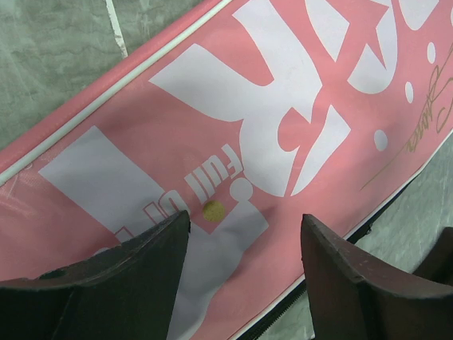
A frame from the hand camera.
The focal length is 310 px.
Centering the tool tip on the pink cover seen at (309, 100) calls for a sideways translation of 1.5 inches to the right.
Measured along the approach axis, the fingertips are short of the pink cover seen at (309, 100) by 2.9 inches.
